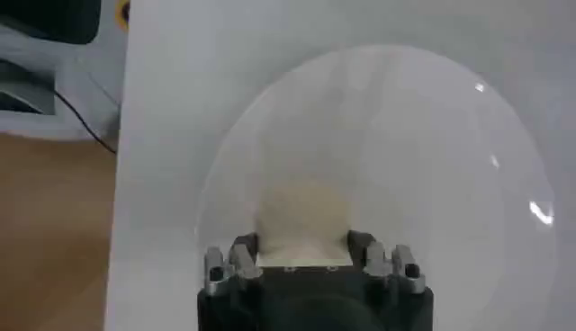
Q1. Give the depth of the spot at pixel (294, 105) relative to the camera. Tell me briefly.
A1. Close to 0.227 m.

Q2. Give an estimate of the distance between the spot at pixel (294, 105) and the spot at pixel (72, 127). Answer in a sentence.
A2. My estimate is 0.717 m.

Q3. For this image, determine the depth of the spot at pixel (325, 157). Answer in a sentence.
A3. The spot at pixel (325, 157) sits about 0.242 m away.

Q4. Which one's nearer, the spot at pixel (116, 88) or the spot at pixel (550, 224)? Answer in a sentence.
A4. The spot at pixel (550, 224) is closer to the camera.

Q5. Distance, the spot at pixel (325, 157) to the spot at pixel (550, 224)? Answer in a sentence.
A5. They're about 0.219 m apart.

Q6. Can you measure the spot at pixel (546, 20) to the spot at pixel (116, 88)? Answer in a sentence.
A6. I get 0.787 m.

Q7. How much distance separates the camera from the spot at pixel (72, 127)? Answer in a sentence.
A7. I'd say 0.704 m.

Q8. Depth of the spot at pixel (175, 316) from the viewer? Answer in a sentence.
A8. It's roughly 0.229 m from the lens.

